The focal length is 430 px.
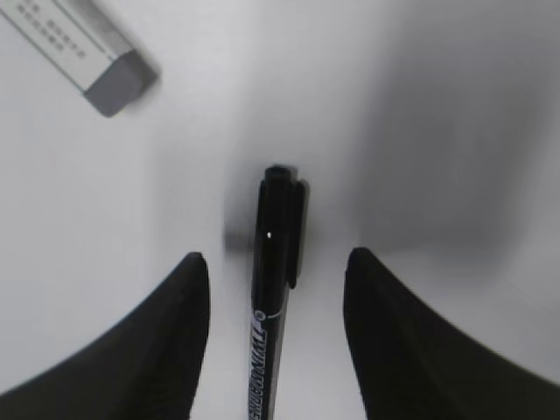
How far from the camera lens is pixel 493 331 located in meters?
0.15

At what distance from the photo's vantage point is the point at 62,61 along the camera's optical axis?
0.10m

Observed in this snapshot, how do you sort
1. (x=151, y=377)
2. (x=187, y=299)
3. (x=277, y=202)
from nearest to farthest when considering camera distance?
(x=151, y=377) < (x=187, y=299) < (x=277, y=202)

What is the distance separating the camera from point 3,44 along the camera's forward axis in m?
0.11

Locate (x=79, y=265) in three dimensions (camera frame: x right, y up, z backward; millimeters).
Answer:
(-68, -24, -144)

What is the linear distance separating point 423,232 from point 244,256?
2.23 inches

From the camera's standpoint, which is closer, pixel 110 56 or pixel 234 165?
pixel 110 56

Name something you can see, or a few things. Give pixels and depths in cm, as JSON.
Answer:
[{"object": "grey-tipped eraser", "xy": [83, 52], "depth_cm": 10.2}, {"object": "black pen", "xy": [272, 297], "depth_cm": 13.5}]

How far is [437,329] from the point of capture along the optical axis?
8.0 cm

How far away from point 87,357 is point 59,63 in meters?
0.07

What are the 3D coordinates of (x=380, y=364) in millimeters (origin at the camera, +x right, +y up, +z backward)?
(20, -35, -89)

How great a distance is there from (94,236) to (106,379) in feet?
0.27

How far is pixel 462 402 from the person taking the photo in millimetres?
57

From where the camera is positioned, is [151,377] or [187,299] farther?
[187,299]

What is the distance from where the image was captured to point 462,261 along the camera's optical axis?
0.14 m

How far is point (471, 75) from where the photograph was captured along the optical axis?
10.9 centimetres

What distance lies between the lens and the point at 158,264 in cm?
14.3

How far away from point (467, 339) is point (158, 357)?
0.06 m
